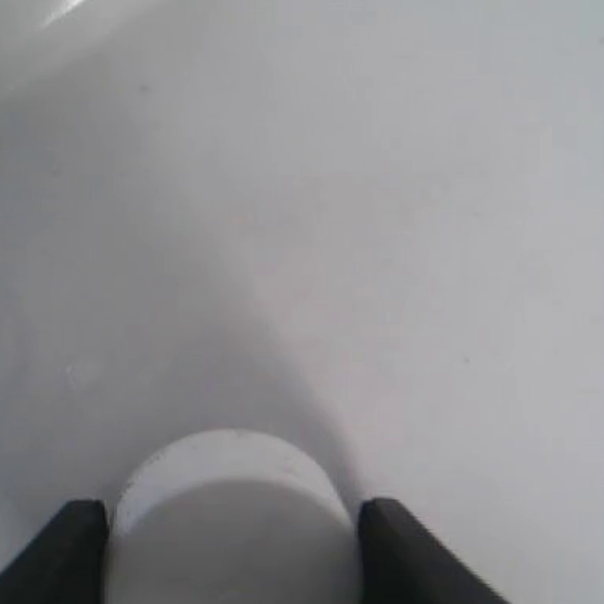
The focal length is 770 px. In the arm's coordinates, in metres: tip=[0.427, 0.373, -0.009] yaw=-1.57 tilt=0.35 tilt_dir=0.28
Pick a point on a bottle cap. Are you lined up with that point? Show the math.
Bottle cap: pixel (231, 586)
Going straight down, the gripper lands at: (236, 560)
Offset right in the picture ≈ 0.000 m
Offset up in the picture ≈ -0.002 m
Picture right, in the arm's axes = (cos(yaw), sin(yaw)) = (cos(-1.57), sin(-1.57)) = (0.001, -1.000)
Picture up, in the arm's axes = (-sin(yaw), cos(yaw)) = (1.000, 0.001)
Move = offset right × picture right + offset up × picture up = 0.000 × (0.001, -1.000) + (-0.002) × (1.000, 0.001) = (-0.002, 0.000) m
Target = tip + move = (0.427, 0.373) + (-0.002, 0.000) = (0.425, 0.373) m
Distance to move = √((-0.002)² + 0.000²) = 0.002 m
Lined up (within 0.02 m)? 0.002 < 0.02, so yes
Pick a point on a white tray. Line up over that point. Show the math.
White tray: pixel (431, 234)
Going straight down, the gripper lands at: (236, 560)
Offset right in the picture ≈ 0.031 m
Offset up in the picture ≈ 0.053 m
Picture right, in the arm's axes = (cos(yaw), sin(yaw)) = (cos(-1.57), sin(-1.57)) = (0.001, -1.000)
Picture up, in the arm's axes = (-sin(yaw), cos(yaw)) = (1.000, 0.001)
Move = offset right × picture right + offset up × picture up = 0.031 × (0.001, -1.000) + 0.053 × (1.000, 0.001) = (0.053, -0.031) m
Target = tip + move = (0.427, 0.373) + (0.053, -0.031) = (0.480, 0.342) m
Distance to move = √(0.053² + (-0.031)²) = 0.061 m
Lined up already (within 0.02 m)? 0.061 ≥ 0.02, so no
